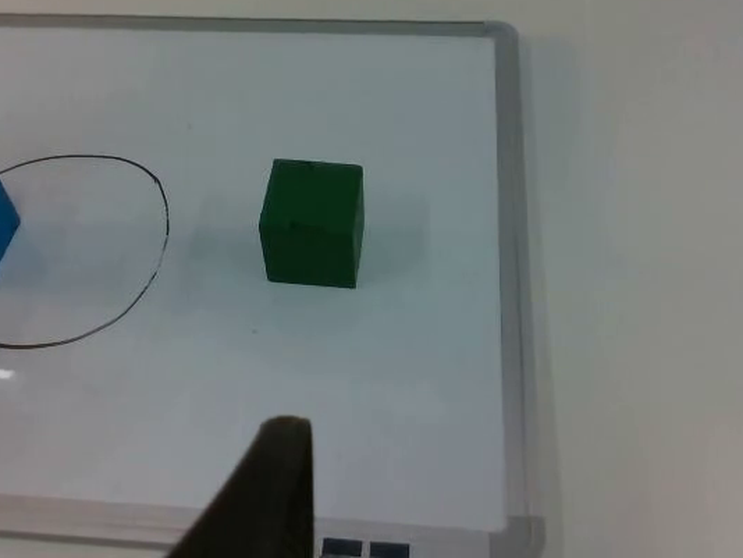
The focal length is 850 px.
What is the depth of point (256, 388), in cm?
43.2
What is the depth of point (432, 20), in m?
0.632
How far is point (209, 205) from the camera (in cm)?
51.6
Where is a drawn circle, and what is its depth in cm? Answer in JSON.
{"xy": [85, 255], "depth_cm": 49.5}
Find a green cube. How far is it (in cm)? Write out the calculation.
Pixel: (313, 206)
Edge pixels: (306, 283), (316, 162)
Size in pixels = √((316 - 306)² + (283 - 162)²) = 121 px
Physical size ≈ 6.6 cm
Distance = focal length × physical size / size in pixels = 850 × 6.6 / 121 = 46.4 cm
